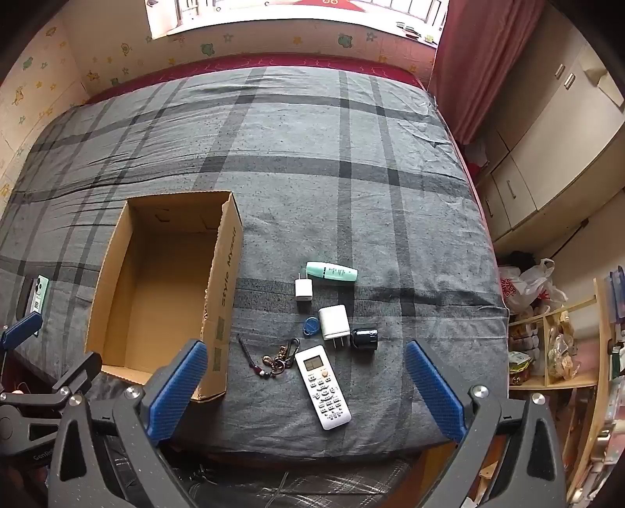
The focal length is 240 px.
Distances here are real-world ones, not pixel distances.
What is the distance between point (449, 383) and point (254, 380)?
33.7 centimetres

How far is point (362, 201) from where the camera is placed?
48.6 cm

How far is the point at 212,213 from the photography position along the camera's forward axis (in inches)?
15.29

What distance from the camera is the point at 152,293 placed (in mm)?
390

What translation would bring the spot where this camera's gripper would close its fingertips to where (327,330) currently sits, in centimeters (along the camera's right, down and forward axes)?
(2.9, 5.6, 24.4)

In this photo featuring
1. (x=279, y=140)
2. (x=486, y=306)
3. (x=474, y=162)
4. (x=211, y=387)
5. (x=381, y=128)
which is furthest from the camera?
(x=474, y=162)

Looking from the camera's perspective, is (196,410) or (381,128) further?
(381,128)

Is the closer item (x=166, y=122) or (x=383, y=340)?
(x=383, y=340)

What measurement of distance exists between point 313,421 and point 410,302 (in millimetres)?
268

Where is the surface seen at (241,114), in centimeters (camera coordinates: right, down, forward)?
(-19.3, -45.8, 57.5)

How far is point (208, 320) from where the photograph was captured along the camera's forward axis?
0.912ft

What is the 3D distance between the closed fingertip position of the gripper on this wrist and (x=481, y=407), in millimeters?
94

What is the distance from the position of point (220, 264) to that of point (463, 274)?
46.1 cm

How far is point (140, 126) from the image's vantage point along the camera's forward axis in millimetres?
560

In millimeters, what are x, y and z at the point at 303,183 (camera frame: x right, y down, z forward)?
(-11, -188, 494)

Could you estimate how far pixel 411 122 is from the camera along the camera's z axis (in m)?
0.604

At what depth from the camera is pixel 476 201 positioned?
532 mm

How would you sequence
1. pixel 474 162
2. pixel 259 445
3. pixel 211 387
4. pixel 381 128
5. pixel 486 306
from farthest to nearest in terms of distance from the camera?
1. pixel 474 162
2. pixel 381 128
3. pixel 486 306
4. pixel 259 445
5. pixel 211 387

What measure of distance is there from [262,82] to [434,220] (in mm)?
702

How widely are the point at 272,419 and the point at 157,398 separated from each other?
319 mm

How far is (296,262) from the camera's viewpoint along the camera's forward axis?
0.430 m

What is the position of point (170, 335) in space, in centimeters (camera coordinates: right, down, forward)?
(-24.5, 11.3, 36.7)

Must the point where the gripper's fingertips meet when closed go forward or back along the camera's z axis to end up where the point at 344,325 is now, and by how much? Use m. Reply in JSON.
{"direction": "forward", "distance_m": 0.248}

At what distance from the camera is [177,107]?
58.6cm

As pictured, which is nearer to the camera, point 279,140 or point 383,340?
point 383,340

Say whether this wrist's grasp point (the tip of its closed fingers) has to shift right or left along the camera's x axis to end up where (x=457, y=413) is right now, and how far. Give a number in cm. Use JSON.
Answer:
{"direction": "right", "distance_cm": 5.3}

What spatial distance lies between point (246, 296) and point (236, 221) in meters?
0.128
